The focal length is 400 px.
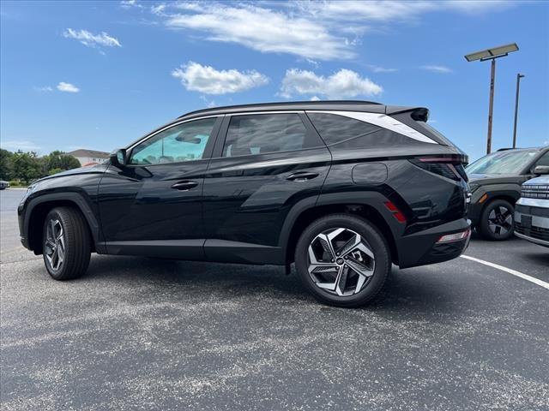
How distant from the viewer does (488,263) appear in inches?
203

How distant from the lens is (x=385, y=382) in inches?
90.0

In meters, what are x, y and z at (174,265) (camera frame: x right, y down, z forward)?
(-1.25, 0.76, 4.99)

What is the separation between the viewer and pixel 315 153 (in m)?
3.40

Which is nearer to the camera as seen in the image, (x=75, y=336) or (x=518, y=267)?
(x=75, y=336)

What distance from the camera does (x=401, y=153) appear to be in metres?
3.22

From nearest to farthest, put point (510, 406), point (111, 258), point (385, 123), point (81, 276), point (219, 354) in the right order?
point (510, 406) → point (219, 354) → point (385, 123) → point (81, 276) → point (111, 258)

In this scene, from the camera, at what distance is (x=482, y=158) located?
826 cm

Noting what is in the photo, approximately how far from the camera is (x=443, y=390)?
87.0 inches

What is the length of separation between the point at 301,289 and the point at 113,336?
5.91 ft

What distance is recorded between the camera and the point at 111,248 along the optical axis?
13.5 ft

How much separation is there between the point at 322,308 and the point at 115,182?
7.93 feet

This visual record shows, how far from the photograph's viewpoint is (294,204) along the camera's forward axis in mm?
3393

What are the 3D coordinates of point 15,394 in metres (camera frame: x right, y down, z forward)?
(-1.47, 1.07, 2.25)

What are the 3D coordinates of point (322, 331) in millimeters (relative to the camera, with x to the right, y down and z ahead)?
(361, 943, 2961)

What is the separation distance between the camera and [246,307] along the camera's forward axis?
3473 mm

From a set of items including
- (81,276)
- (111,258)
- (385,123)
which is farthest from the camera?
(111,258)

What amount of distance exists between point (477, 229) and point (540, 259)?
4.89 feet

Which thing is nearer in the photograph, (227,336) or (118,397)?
(118,397)

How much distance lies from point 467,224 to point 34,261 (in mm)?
5531

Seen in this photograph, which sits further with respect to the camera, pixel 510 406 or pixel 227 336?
pixel 227 336

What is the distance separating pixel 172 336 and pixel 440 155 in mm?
2506

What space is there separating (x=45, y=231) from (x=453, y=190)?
4.26 metres
